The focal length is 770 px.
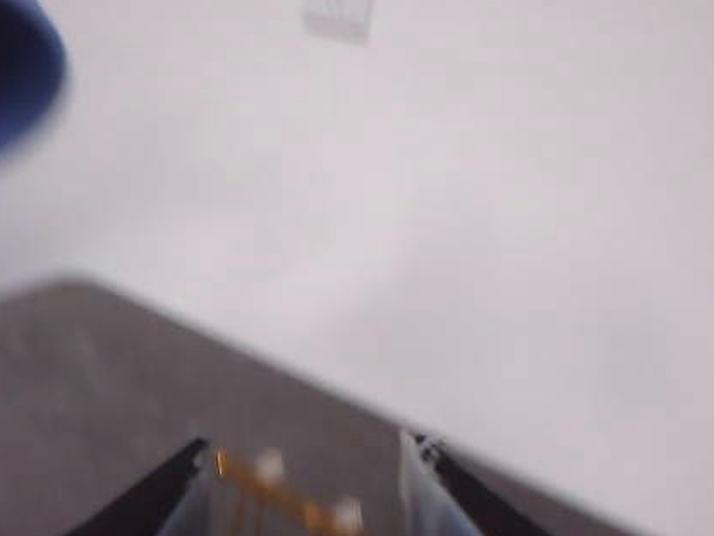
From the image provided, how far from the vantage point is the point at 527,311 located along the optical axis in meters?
0.856

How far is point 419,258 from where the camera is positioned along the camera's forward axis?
898mm

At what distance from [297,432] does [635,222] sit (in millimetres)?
442

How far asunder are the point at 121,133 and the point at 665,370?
74.3 centimetres

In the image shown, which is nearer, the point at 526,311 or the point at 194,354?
the point at 526,311

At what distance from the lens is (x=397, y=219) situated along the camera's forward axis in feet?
2.940

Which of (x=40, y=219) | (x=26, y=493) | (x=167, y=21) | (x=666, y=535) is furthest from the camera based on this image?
(x=40, y=219)

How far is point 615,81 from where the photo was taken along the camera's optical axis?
747mm

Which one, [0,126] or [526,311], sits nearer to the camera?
[0,126]

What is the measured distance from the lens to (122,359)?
0.992 m

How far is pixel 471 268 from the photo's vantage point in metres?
0.872

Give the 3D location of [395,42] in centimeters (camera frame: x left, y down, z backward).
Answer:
(-4.0, -23.7, -83.0)

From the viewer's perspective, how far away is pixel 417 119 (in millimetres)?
846

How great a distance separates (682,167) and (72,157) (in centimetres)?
81.3

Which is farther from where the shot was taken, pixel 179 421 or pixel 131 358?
pixel 131 358

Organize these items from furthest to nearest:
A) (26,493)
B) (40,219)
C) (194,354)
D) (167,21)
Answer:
(40,219) > (194,354) > (167,21) > (26,493)

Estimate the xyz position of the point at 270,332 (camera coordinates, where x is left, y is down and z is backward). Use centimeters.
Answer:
(11.8, 8.8, -104.4)

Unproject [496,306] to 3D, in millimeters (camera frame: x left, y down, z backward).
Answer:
(-156, 44, -871)

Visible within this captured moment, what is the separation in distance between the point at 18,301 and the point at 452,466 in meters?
1.082

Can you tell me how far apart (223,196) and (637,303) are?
519mm

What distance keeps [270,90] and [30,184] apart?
498mm

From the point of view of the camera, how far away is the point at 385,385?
3.208ft

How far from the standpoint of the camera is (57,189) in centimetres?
116.8
